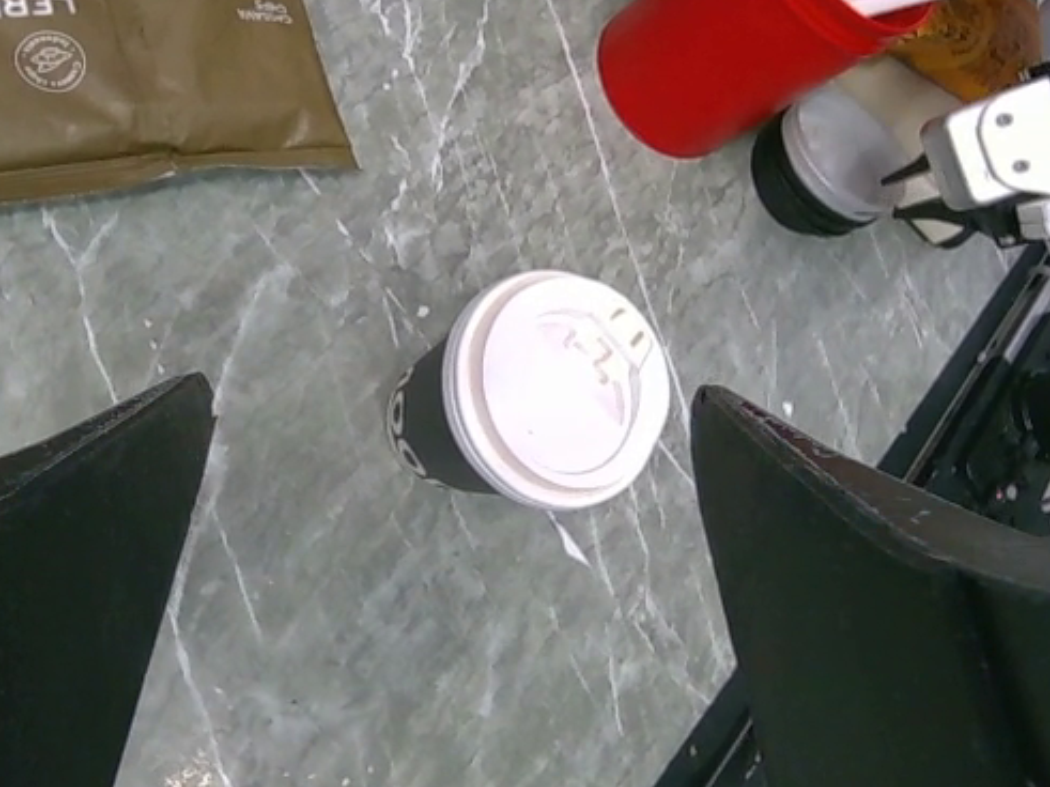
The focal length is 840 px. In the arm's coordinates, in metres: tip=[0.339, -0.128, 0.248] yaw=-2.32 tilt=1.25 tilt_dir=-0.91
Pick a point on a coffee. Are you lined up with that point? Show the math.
Coffee: pixel (78, 13)
Spot straight below the gripper: (226, 506)
Offset right in the picture: about -0.088 m
Offset up in the picture: about 0.191 m
Picture right, in the arm's axes = (cos(yaw), sin(yaw)) = (cos(-2.32), sin(-2.32)) = (-0.681, -0.732)
Picture up, in the arm's axes = (-sin(yaw), cos(yaw)) = (0.732, -0.681)
Move = offset right * picture right + offset up * picture up = -0.088 * (-0.681, -0.732) + 0.191 * (0.732, -0.681) = (0.200, -0.066) m
New position = tip + move = (0.339, -0.128) + (0.200, -0.066) = (0.539, -0.194) m
Length of the move = sqrt(0.200^2 + (-0.066)^2) = 0.211 m
Lined up (within 0.02 m)? 0.211 >= 0.02, so no
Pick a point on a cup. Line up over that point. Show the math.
Cup: pixel (537, 405)
Spot straight below the gripper: (226, 506)
Offset right in the picture: about 0.086 m
Offset up in the picture: about 0.031 m
Picture right, in the arm's axes = (cos(yaw), sin(yaw)) = (cos(-2.32), sin(-2.32)) = (-0.681, -0.732)
Picture up, in the arm's axes = (-sin(yaw), cos(yaw)) = (0.732, -0.681)
Move = offset right * picture right + offset up * picture up = 0.086 * (-0.681, -0.732) + 0.031 * (0.732, -0.681) = (-0.036, -0.084) m
New position = tip + move = (0.339, -0.128) + (-0.036, -0.084) = (0.303, -0.212) m
Length of the move = sqrt((-0.036)^2 + (-0.084)^2) = 0.091 m
Lined up before moving (within 0.02 m)? 0.091 >= 0.02, so no
